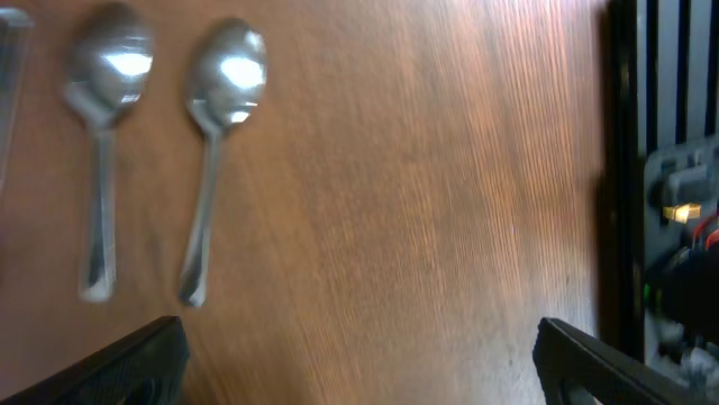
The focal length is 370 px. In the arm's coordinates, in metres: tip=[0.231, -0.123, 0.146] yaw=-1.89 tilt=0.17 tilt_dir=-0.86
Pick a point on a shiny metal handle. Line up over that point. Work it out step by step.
Shiny metal handle: pixel (193, 287)
Spot straight below the gripper: (336, 188)
Error right in the picture ≈ -0.101 m
Error up in the picture ≈ -0.069 m
Picture right, in the arm's axes = (cos(yaw), sin(yaw)) = (cos(-1.89), sin(-1.89)) = (-0.314, -0.949)
Picture up, in the arm's axes = (-sin(yaw), cos(yaw)) = (0.949, -0.314)
Move = error right × picture right + error up × picture up = -0.101 × (-0.314, -0.949) + (-0.069) × (0.949, -0.314) = (-0.034, 0.118) m
New position = tip + move = (0.231, -0.123) + (-0.034, 0.118) = (0.197, -0.005) m
Distance to move = √((-0.034)² + 0.118²) = 0.123 m
Already lined up (within 0.02 m)? 0.123 ≥ 0.02, so no
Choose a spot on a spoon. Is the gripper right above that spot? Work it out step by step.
Spoon: pixel (228, 74)
Spot straight below the gripper: (336, 188)
Error right in the picture ≈ -0.064 m
Error up in the picture ≈ 0.072 m
Picture right, in the arm's axes = (cos(yaw), sin(yaw)) = (cos(-1.89), sin(-1.89)) = (-0.314, -0.949)
Picture up, in the arm's axes = (-sin(yaw), cos(yaw)) = (0.949, -0.314)
Move = error right × picture right + error up × picture up = -0.064 × (-0.314, -0.949) + 0.072 × (0.949, -0.314) = (0.088, 0.038) m
New position = tip + move = (0.231, -0.123) + (0.088, 0.038) = (0.319, -0.085) m
Distance to move = √(0.088² + 0.038²) = 0.096 m
Lined up (within 0.02 m)? 0.096 ≥ 0.02, so no
